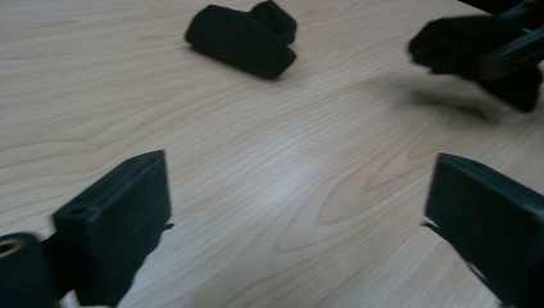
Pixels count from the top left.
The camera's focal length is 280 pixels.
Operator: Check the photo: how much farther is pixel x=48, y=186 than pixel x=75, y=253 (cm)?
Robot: 8.4 cm
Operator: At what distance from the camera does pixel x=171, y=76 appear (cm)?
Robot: 21.8 cm
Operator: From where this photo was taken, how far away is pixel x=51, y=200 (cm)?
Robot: 13.6 cm
